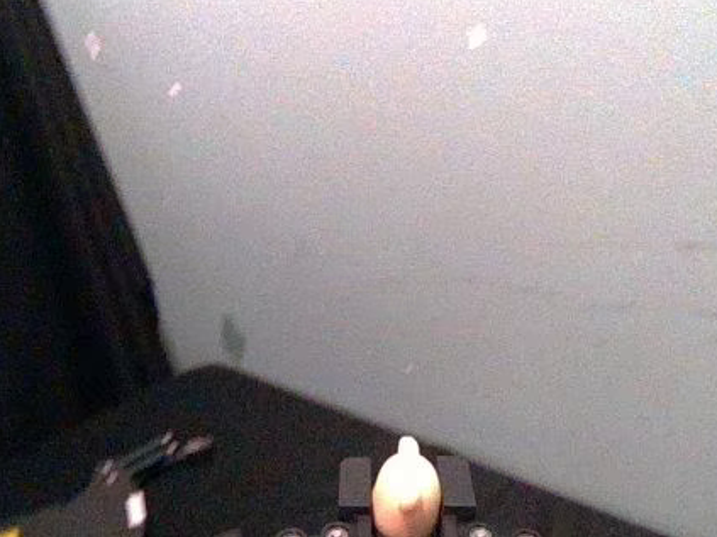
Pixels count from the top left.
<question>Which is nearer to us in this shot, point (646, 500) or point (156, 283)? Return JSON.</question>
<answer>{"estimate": "point (646, 500)"}</answer>
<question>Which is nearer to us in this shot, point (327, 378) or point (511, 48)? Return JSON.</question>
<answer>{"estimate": "point (511, 48)"}</answer>
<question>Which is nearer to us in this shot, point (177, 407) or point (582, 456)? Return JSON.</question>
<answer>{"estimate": "point (582, 456)"}</answer>
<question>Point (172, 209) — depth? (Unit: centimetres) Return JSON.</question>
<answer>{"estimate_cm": 87.2}</answer>
